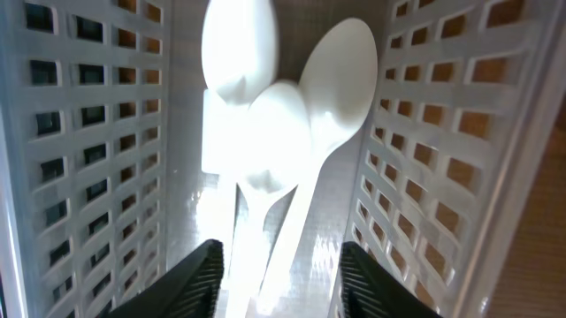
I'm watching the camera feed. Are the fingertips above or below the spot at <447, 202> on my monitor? The fingertips appear below the spot at <447, 202> in the photo.
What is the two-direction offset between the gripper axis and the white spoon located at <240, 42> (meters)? Go 0.018m to the left and 0.065m up.
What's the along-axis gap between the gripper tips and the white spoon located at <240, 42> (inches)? About 2.7in, forward only.
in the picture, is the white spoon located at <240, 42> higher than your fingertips Yes.
